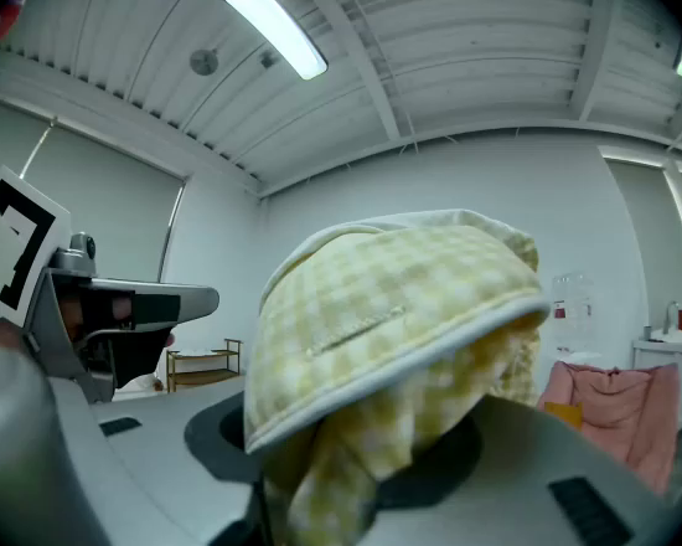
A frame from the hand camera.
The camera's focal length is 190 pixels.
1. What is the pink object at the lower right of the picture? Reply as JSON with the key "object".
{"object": "padded chair"}
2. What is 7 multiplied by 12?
Seven multiplied by twelve is 84.
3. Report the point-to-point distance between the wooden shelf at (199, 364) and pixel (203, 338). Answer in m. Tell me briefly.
A straight line from the wooden shelf at (199, 364) to pixel (203, 338) would be 0.27 metres long.
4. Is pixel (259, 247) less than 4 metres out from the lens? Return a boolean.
true
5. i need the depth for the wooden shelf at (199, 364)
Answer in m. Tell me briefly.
The range from the camera to the wooden shelf at (199, 364) is 1.44 metres.
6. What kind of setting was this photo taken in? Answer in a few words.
An indoor room with white walls
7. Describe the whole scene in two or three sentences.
A yellow and white checked piece of fabric with pale trim fills the middle of a wide-angle view, in front of a grey and black device. Behind it is a white-walled room with a ribbed ceiling and a bright light fixture. A small wooden shelf and a pink padded seat are in the background, and part of a gripper with a black and white marker is on the left.
